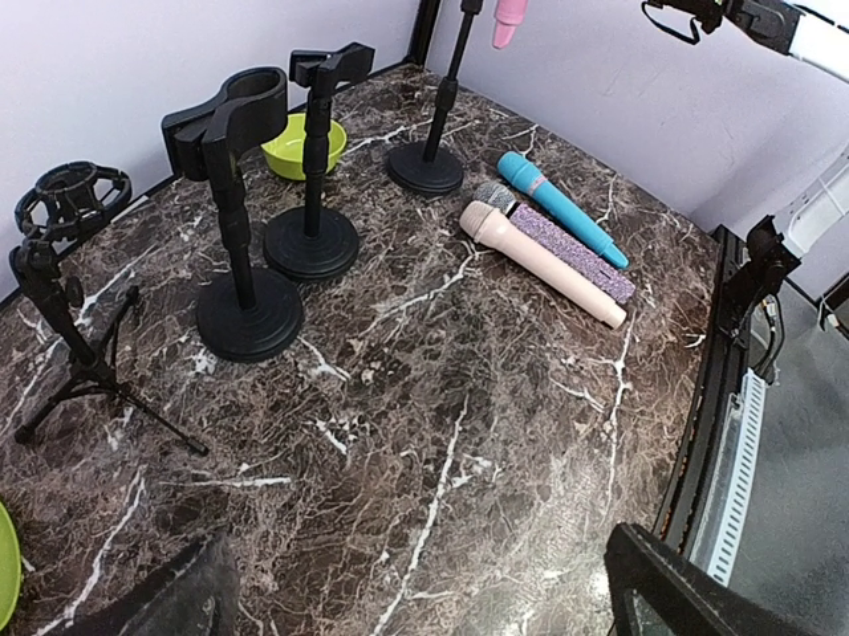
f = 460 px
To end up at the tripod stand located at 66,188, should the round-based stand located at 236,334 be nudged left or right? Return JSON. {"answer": "left"}
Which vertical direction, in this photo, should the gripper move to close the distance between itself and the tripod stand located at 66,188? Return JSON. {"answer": "up"}
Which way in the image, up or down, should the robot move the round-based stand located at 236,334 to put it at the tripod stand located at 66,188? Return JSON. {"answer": "up"}
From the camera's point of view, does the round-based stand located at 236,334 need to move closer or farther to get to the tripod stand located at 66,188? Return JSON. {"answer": "closer"}
